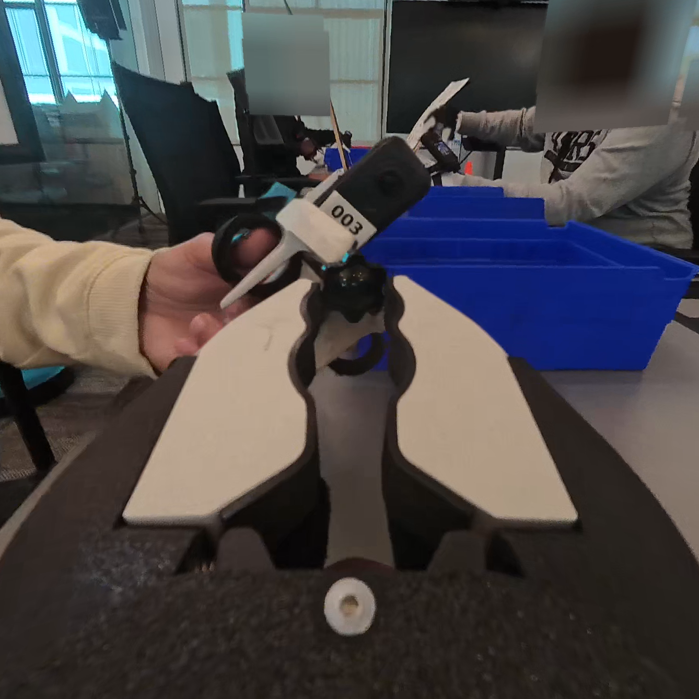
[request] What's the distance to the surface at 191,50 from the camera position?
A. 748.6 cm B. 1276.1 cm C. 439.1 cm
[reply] C
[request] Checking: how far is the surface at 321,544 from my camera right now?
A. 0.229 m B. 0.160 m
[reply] A
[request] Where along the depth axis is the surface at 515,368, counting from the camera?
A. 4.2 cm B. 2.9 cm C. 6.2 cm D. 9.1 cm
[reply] D
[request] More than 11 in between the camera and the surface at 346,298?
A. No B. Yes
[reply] A
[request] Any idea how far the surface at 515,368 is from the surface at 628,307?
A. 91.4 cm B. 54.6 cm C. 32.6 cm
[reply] C
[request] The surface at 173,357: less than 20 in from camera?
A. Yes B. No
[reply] A
